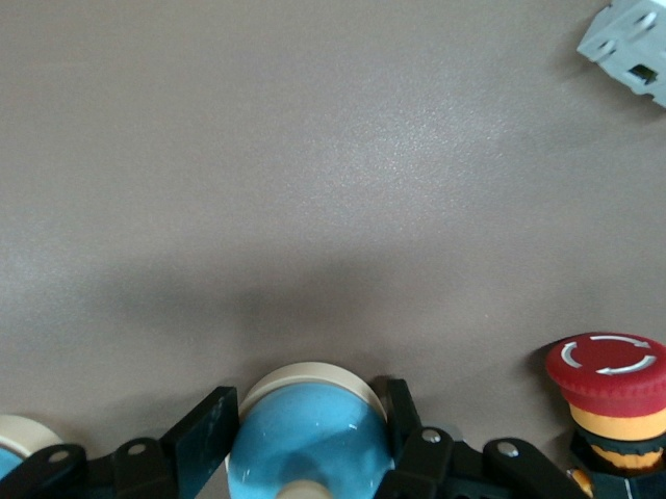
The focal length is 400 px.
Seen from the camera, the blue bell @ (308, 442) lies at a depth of 0.12 m.
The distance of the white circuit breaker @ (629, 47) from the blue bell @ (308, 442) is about 0.16 m.
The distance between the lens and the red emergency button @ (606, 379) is 0.13 m.
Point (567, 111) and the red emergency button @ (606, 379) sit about 0.10 m from each other.
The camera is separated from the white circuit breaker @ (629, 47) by 0.13 m.
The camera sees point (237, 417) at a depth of 0.15 m.
